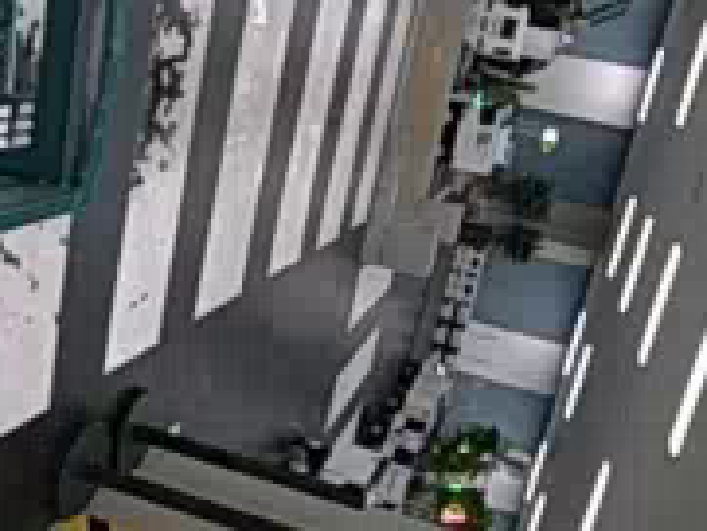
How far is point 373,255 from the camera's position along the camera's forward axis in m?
6.992

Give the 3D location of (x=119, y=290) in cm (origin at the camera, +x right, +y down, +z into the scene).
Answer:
(-75.1, 8.2, 266.2)

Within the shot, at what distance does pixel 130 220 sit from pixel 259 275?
5.163ft

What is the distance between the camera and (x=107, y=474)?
260.9 centimetres

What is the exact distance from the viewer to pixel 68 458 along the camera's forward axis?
8.316 feet

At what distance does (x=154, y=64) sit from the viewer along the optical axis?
2.514 m

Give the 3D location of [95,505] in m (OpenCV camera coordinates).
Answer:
(-0.873, 0.815, 2.783)

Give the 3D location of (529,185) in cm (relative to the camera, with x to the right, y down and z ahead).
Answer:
(296.8, -135.7, 1478.3)

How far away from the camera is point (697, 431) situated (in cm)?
605.1

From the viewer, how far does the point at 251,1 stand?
313.9 cm

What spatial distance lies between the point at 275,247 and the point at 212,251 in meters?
0.879

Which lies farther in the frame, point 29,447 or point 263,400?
point 263,400

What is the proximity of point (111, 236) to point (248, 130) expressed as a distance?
1090 millimetres

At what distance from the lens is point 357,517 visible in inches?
126.41

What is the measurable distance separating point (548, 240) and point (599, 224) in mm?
864

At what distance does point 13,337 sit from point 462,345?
532.74 inches

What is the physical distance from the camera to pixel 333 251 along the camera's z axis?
5743 mm

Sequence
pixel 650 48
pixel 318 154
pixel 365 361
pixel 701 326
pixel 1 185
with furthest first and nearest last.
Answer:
pixel 650 48
pixel 365 361
pixel 701 326
pixel 318 154
pixel 1 185

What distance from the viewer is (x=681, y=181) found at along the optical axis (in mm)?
9245

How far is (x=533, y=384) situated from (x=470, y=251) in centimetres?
258.4

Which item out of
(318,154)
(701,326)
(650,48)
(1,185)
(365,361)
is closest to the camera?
(1,185)

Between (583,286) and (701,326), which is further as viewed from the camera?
(583,286)

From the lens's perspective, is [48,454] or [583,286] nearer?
[48,454]
